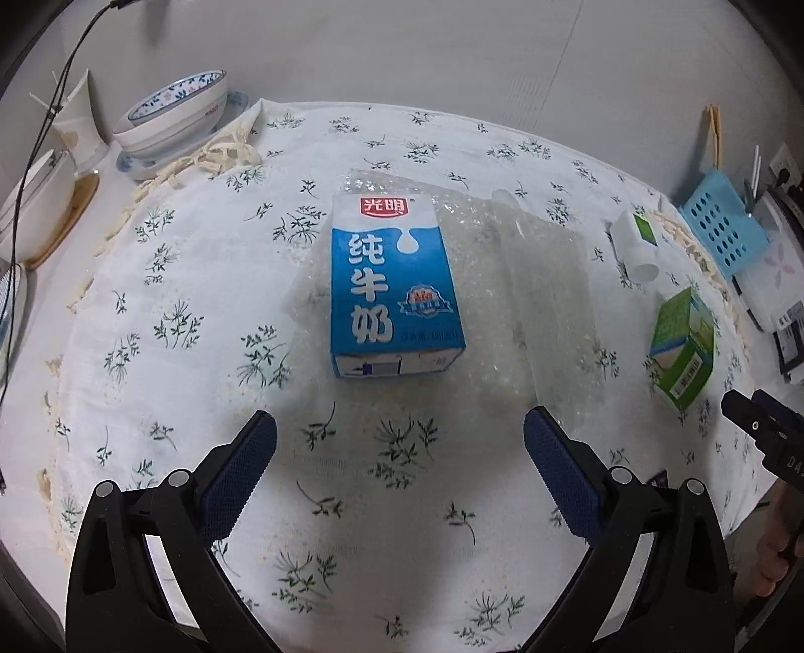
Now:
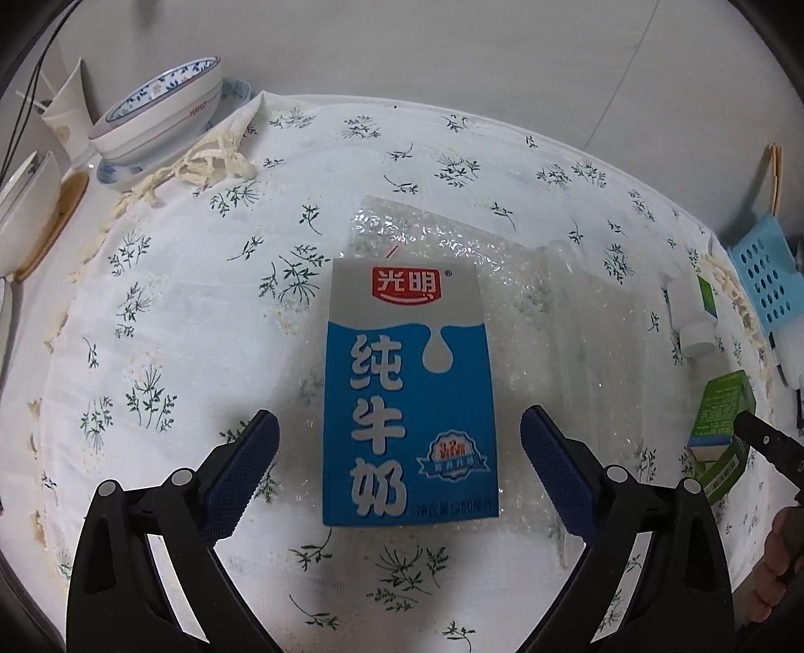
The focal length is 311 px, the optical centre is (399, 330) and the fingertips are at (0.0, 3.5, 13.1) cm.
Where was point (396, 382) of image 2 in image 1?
[380, 259]
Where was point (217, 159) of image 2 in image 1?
[230, 150]
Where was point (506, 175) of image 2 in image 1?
[461, 153]
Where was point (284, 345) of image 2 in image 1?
[294, 269]
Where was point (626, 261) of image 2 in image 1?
[568, 210]
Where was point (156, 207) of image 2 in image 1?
[177, 188]
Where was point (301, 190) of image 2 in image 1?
[299, 170]
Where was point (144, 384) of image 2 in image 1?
[173, 314]
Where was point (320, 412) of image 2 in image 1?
[325, 304]
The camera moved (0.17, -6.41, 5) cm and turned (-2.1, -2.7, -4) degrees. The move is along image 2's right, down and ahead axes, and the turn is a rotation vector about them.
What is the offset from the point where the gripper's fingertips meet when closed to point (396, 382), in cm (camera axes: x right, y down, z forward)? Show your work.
In image 1: (380, 259)
Lens distortion: small
Without the rotation = (380, 259) rotated by (2.1, 2.7, 4) degrees = (400, 246)
Shift in y = 246 − 382 = -136 px
Pixels from centre = 246 − 330 = -84 px
Depth = (focal length × move down − pixels from centre × move ahead) / shift = (311 × (-6.41) − (-84) × 5) / (-136) = (-1993.51 − (-420)) / (-136) = -1573.51 / (-136) = 11.6 cm
Right of the camera = (x − centre x) × depth / focal length = (396 − 399) × 11.6 / 311 = -0.1 cm
Down from the camera = (y − centre y) × depth / focal length = (382 − 330) × 11.6 / 311 = 1.9 cm
From the fingertips = (right, down, depth) − fingertips = (-0.1, 1.9, 11.6) − (0.0, 3.5, 13.1) = (-0.1, -1.6, -1.5) cm
Is that point where the fingertips would close? no
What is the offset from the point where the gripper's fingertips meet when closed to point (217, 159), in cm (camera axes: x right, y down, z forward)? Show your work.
In image 1: (230, 150)
Lens distortion: significant, but it mostly cancels in the depth
Without the rotation = (230, 150) rotated by (2.1, 2.7, 4) degrees = (258, 128)
Shift in x = 258 − 217 = 41 px
Pixels from centre = 258 − 399 = -141 px
Depth = (focal length × move right − pixels from centre × move ahead) / shift = (311 × 0.17 − (-141) × 5) / 41 = (52.87 − (-705)) / 41 = 757.87 / 41 = 18.5 cm
Right of the camera ≈ -14.2 cm
Down from the camera ≈ -13.4 cm
From the fingertips = (right, down, depth) − fingertips = (-14.2, -13.4, 18.5) − (0.0, 3.5, 13.1) = (-14.2, -16.9, 5.4) cm
Is that point where the fingertips would close? no
